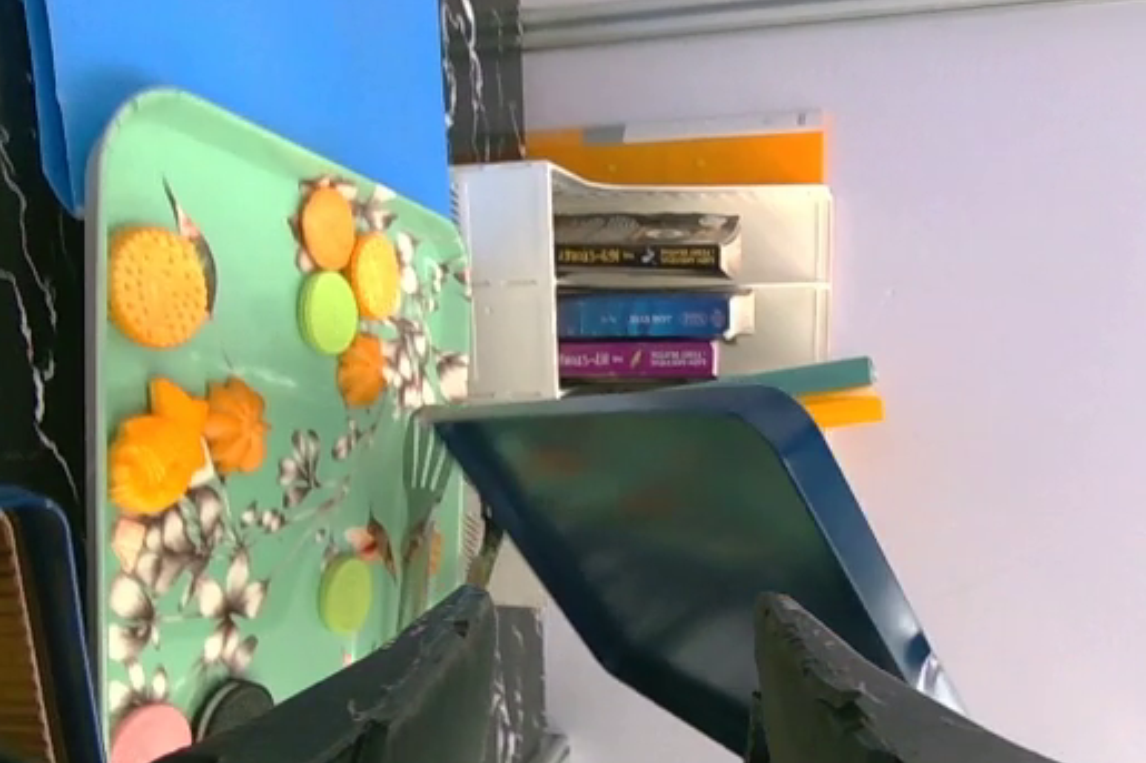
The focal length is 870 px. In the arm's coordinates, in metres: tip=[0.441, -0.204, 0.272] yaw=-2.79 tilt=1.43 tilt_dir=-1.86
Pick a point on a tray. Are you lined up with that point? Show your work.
Tray: pixel (203, 586)
Where the gripper would land if lowered straight down: left of the image
Error right in the image ~ 0.191 m
Error up in the image ~ -0.017 m
Image right, in the arm's axes = (cos(yaw), sin(yaw)) = (cos(-2.79), sin(-2.79)) = (-0.939, -0.344)
Image up, in the arm's axes = (-sin(yaw), cos(yaw)) = (0.344, -0.939)
Move = error right * image right + error up * image up = 0.191 * (-0.939, -0.344) + (-0.017) * (0.344, -0.939) = (-0.185, -0.050) m
New position = tip + move = (0.441, -0.204) + (-0.185, -0.050) = (0.256, -0.254) m
Length of the move = sqrt((-0.185)**2 + (-0.050)**2) = 0.192 m
Lined up (within 0.02 m)? 0.192 >= 0.02, so no
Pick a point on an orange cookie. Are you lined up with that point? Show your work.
Orange cookie: pixel (328, 219)
Where the gripper would land if lowered straight down: left of the image
Error right in the image ~ 0.250 m
Error up in the image ~ 0.171 m
Image right, in the arm's axes = (cos(yaw), sin(yaw)) = (cos(-2.79), sin(-2.79)) = (-0.939, -0.344)
Image up, in the arm's axes = (-sin(yaw), cos(yaw)) = (0.344, -0.939)
Move = error right * image right + error up * image up = 0.250 * (-0.939, -0.344) + 0.171 * (0.344, -0.939) = (-0.176, -0.247) m
New position = tip + move = (0.441, -0.204) + (-0.176, -0.247) = (0.265, -0.451) m
Length of the move = sqrt((-0.176)**2 + (-0.247)**2) = 0.303 m
Lined up (within 0.02 m)? 0.303 >= 0.02, so no
